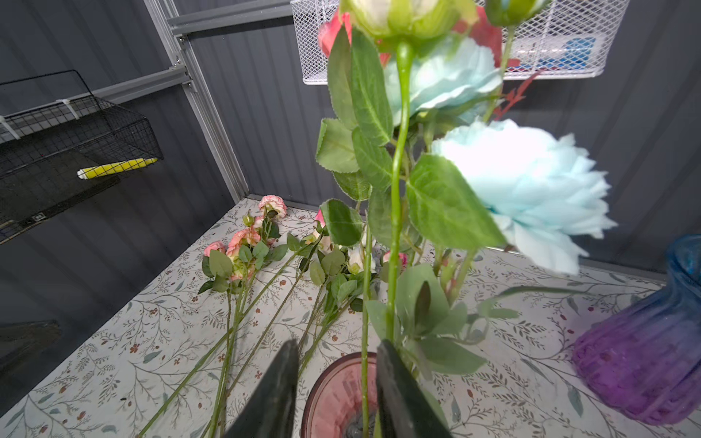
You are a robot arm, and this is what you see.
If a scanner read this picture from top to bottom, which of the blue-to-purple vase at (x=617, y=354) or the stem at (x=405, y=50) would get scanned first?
The stem
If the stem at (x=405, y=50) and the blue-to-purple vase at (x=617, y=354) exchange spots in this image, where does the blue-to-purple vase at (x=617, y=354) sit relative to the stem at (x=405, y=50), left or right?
Left
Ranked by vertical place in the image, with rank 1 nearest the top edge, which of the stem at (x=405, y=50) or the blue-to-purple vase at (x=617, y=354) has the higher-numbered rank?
The blue-to-purple vase
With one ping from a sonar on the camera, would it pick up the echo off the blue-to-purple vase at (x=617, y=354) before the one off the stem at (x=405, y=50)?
No
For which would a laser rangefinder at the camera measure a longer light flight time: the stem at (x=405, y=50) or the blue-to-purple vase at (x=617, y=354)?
The blue-to-purple vase
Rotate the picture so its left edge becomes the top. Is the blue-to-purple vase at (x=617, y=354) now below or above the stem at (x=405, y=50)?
Below
